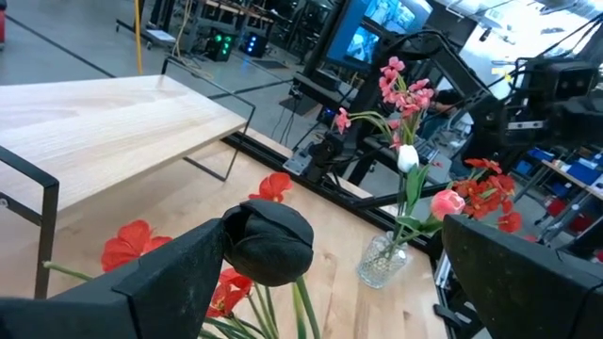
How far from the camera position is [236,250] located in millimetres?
121

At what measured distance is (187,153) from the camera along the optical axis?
0.41 m

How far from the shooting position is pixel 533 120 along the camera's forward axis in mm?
440

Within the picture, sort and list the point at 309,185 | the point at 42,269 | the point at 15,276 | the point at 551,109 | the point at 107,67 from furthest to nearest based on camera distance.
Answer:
1. the point at 107,67
2. the point at 309,185
3. the point at 551,109
4. the point at 15,276
5. the point at 42,269

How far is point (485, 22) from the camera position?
3967 mm

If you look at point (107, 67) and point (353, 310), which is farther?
point (107, 67)

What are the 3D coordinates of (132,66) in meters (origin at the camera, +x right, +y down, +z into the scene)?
(-1.742, -1.085, 3.071)

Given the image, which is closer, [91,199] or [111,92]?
[91,199]

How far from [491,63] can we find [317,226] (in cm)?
455.6

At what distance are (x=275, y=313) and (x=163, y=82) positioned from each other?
0.45 metres

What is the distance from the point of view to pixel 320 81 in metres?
1.34

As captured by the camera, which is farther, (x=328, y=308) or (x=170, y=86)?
(x=170, y=86)

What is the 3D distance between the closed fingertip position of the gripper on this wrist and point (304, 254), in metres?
0.03

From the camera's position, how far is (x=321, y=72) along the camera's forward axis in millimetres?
1349

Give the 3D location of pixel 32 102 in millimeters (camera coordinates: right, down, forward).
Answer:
(-310, -81, 345)

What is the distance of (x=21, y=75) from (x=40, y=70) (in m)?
0.22

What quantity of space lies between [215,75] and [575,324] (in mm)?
4351

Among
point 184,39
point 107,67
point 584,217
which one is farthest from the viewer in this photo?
point 184,39

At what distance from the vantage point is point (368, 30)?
1.32m

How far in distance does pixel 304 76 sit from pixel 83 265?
116.1 cm

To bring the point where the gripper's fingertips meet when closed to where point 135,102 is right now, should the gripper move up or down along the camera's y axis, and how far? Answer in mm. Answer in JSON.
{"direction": "up", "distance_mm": 125}

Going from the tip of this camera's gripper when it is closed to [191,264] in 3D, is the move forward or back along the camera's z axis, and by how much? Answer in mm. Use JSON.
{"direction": "back", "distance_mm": 28}

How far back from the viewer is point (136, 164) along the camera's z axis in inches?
13.15

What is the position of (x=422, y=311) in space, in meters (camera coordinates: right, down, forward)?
(0.224, 0.261, 0.573)

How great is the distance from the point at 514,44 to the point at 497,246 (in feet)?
16.48

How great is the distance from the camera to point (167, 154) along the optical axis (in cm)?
37.5

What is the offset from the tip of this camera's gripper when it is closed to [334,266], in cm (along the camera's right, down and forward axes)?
(4.7, 15.6, 46.6)
